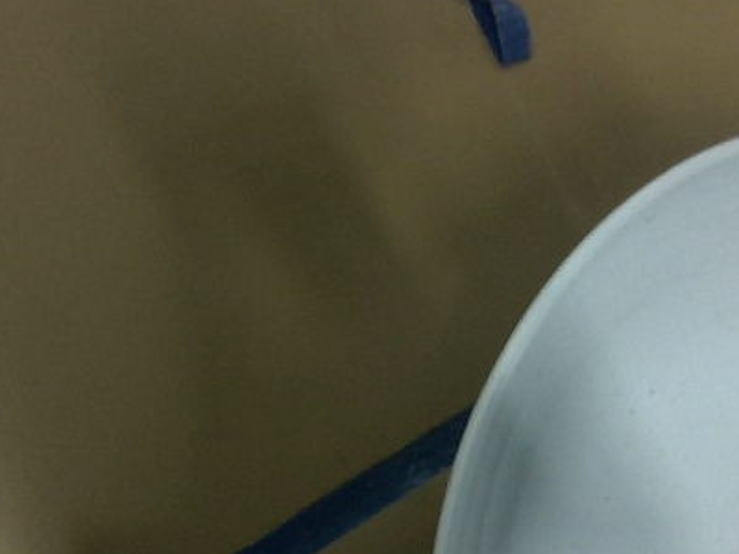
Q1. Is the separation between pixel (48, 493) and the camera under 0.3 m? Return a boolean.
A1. True

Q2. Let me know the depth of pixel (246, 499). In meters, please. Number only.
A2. 0.190

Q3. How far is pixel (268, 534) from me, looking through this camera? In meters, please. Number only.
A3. 0.190

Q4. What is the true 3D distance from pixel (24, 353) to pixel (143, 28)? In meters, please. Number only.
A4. 0.080

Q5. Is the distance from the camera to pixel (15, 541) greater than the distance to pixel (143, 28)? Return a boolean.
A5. False

